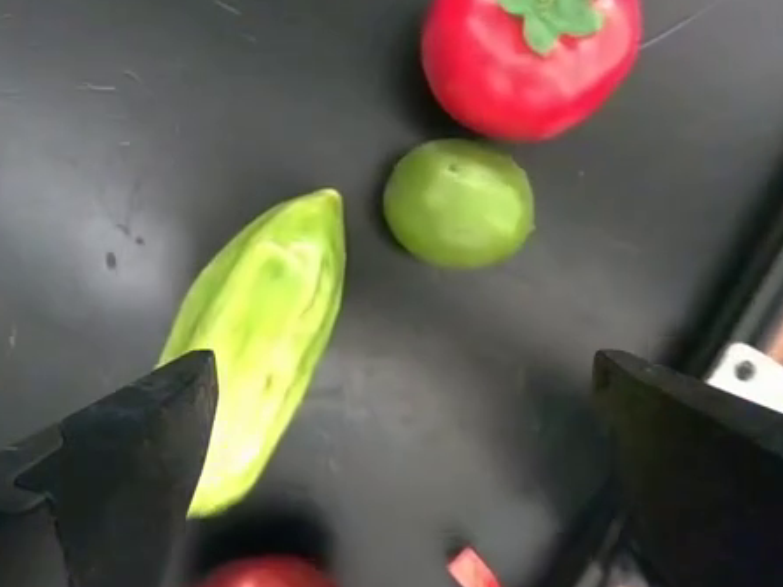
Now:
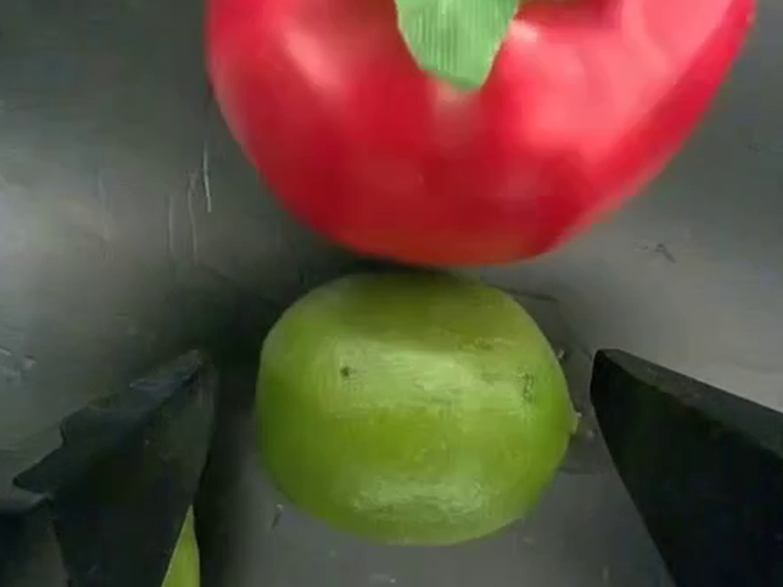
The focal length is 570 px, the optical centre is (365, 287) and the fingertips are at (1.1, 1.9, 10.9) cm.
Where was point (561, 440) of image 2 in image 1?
[527, 227]
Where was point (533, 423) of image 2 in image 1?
[519, 210]
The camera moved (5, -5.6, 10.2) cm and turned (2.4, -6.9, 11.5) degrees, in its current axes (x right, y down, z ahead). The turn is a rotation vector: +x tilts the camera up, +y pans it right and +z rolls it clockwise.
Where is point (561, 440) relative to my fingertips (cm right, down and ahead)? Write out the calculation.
Same point in image 1: (527, 227)
Lens distortion: small
Without the rotation = (527, 227) rotated by (-2.4, 6.9, -11.5) degrees = (589, 210)
Disparity in y = 210 − 440 = -230 px
Pixels from centre = 210 − 287 = -77 px
Depth = (focal length × move down − pixels from centre × move ahead) / disparity = (570 × (-5.6) − (-77) × 10.2) / (-230) = (-3192 − (-785.4)) / (-230) = -2406.6 / (-230) = 10.5 cm
Right of the camera = (x − centre x) × depth / focal length = (561 − 365) × 10.5 / 570 = 3.6 cm
Down from the camera = (y − centre y) × depth / focal length = (440 − 287) × 10.5 / 570 = 2.8 cm
Offset = (right, down, depth) − fingertips = (3.6, 2.8, 10.5) − (1.1, 1.9, 10.9) = (2.5, 0.9, -0.4) cm
Between the fingers? maybe
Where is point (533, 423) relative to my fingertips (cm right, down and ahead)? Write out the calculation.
Same point in image 1: (519, 210)
Lens distortion: small
Without the rotation = (519, 210) rotated by (-2.4, 6.9, -11.5) degrees = (577, 194)
Disparity in y = 194 − 423 = -229 px
Pixels from centre = 194 − 287 = -93 px
Depth = (focal length × move down − pixels from centre × move ahead) / disparity = (570 × (-5.6) − (-93) × 10.2) / (-229) = (-3192 − (-948.6)) / (-229) = -2243.4 / (-229) = 9.8 cm
Right of the camera = (x − centre x) × depth / focal length = (533 − 365) × 9.8 / 570 = 2.9 cm
Down from the camera = (y − centre y) × depth / focal length = (423 − 287) × 9.8 / 570 = 2.3 cm
Offset = (right, down, depth) − fingertips = (2.9, 2.3, 9.8) − (1.1, 1.9, 10.9) = (1.8, 0.4, -1.1) cm
Between the fingers? yes
